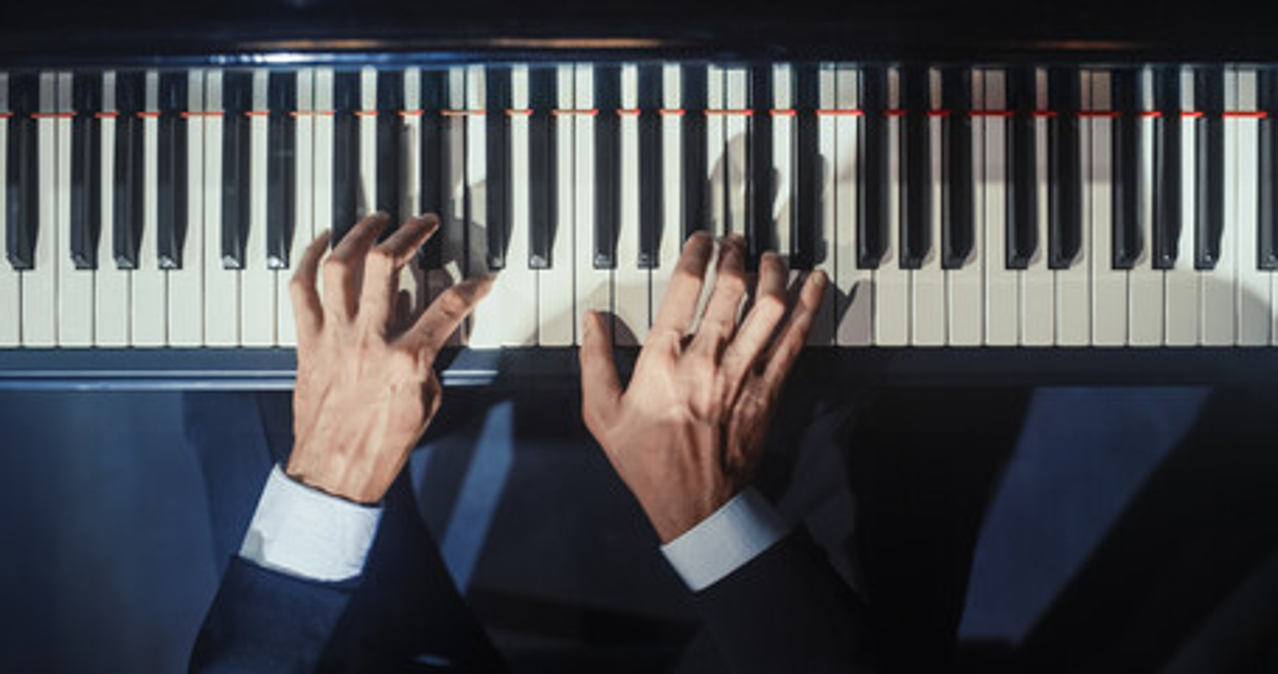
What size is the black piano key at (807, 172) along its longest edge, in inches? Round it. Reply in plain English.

Measured along its longest side, the black piano key at (807, 172) is about 4 in.

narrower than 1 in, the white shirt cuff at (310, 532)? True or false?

False

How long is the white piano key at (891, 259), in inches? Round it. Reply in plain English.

The estimate for the length of the white piano key at (891, 259) is 6 in.

